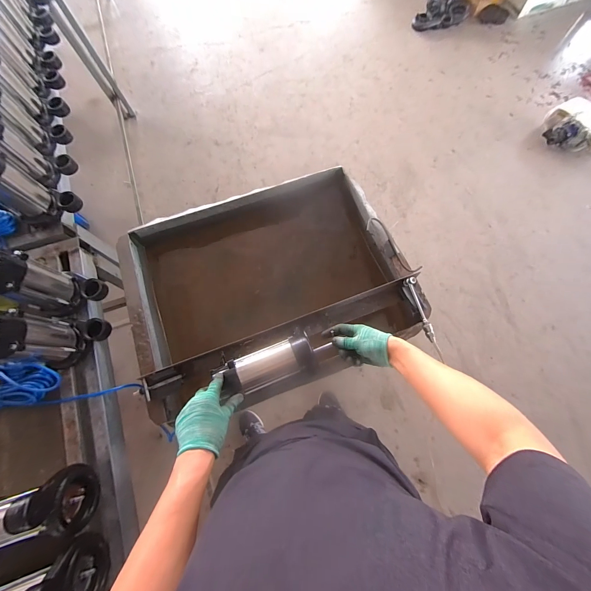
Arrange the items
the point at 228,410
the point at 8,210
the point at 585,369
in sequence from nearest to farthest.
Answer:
the point at 228,410 < the point at 8,210 < the point at 585,369

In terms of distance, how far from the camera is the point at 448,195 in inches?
72.25

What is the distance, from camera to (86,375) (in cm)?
71.0

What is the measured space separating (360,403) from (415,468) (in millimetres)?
388

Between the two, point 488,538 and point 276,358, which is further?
point 276,358

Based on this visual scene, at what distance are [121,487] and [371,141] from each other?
2.234 m

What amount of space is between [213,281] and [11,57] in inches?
37.59

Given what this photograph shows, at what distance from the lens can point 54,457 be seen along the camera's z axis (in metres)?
0.652

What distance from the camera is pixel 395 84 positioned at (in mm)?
2067

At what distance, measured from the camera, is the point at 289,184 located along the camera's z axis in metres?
0.885

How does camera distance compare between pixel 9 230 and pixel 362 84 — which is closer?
pixel 9 230

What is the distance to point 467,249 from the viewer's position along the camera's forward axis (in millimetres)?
1673

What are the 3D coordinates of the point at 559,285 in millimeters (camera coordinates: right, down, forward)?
(1594, -62, 1629)

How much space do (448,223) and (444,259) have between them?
284 mm

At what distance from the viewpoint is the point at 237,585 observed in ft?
0.741

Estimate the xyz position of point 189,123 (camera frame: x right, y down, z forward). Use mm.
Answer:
(-784, -1274, 2002)

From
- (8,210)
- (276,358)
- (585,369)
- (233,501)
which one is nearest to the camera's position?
(233,501)

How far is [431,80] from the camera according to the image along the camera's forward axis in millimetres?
2060

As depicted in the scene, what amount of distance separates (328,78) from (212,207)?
2.011 meters

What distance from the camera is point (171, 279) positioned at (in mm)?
932

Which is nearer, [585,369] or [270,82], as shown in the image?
[585,369]

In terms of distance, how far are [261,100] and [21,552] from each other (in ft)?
8.318

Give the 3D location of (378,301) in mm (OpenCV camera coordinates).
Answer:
(228, 17, 736)
